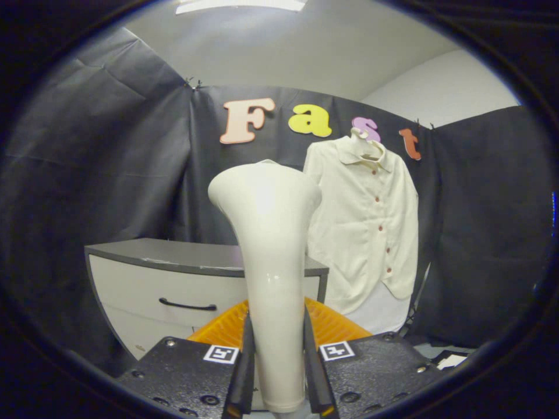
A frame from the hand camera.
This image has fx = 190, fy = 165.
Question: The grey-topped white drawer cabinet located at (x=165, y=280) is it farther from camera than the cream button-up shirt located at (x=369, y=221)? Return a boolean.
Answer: False

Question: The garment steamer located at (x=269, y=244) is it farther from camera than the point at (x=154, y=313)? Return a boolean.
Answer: False

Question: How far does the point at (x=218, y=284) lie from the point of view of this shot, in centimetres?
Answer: 28.4 centimetres.

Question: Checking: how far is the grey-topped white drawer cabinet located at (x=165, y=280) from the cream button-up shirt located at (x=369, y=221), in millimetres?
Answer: 525 millimetres.

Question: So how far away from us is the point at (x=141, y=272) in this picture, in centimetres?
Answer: 26.2 centimetres.

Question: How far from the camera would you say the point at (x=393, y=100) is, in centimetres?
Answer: 162.2 centimetres.

